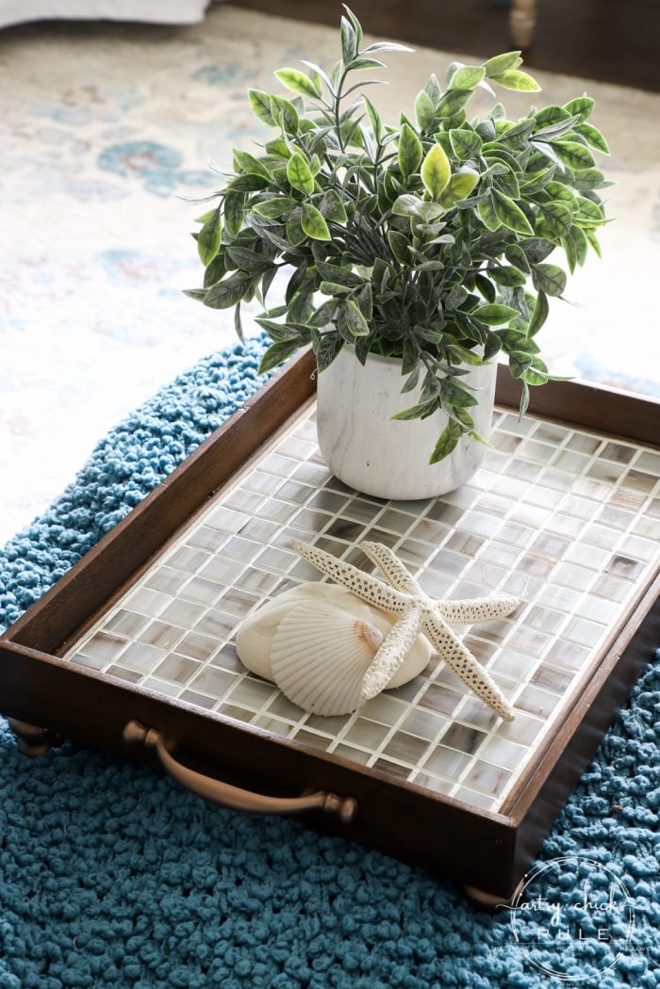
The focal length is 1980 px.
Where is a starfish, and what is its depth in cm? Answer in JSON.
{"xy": [415, 620], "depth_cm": 105.5}
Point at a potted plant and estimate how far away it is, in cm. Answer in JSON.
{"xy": [403, 253], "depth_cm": 106.2}
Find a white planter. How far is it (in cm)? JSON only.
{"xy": [390, 439], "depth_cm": 115.5}
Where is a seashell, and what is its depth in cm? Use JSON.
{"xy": [313, 611], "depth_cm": 106.1}
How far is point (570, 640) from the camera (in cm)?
109.7
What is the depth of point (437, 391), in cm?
107.0
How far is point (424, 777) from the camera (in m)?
1.016
